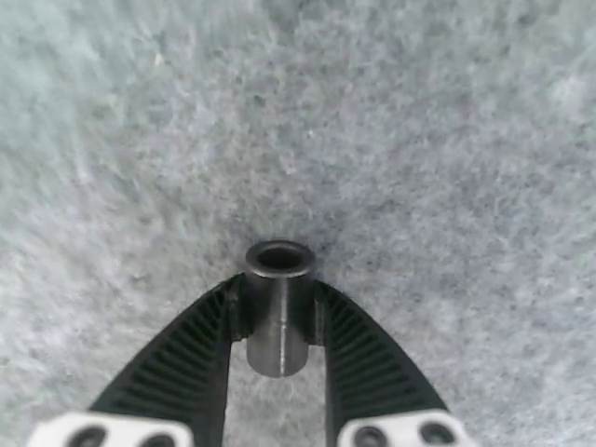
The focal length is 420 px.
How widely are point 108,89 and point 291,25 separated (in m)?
0.049

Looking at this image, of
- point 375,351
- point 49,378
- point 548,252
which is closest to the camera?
point 375,351

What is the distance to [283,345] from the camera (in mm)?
112

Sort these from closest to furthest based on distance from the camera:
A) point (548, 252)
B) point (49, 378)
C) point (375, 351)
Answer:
1. point (375, 351)
2. point (548, 252)
3. point (49, 378)

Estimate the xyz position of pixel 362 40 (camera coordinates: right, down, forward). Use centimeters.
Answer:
(1.3, -4.4, 10.1)

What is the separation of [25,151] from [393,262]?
106 mm

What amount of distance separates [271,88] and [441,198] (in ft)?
0.176

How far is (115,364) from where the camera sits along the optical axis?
13.8 cm

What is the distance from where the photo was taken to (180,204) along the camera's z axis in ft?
0.384

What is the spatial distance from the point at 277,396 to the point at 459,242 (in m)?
0.077

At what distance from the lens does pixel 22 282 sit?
129 mm

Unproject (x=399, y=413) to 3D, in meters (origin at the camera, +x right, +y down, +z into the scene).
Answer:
(0.017, 0.035, 0.078)

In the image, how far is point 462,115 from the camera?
0.106 m

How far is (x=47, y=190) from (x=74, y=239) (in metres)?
0.016

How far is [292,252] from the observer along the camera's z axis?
0.379 feet

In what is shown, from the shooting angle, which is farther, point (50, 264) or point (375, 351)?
point (50, 264)

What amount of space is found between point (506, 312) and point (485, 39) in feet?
0.252

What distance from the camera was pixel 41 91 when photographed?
108 mm

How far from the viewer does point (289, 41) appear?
10.1 centimetres

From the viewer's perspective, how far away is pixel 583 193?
112mm

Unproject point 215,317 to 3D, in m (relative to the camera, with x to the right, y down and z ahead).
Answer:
(-0.023, 0.024, 0.106)

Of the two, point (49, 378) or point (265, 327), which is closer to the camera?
point (265, 327)

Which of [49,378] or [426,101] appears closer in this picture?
[426,101]
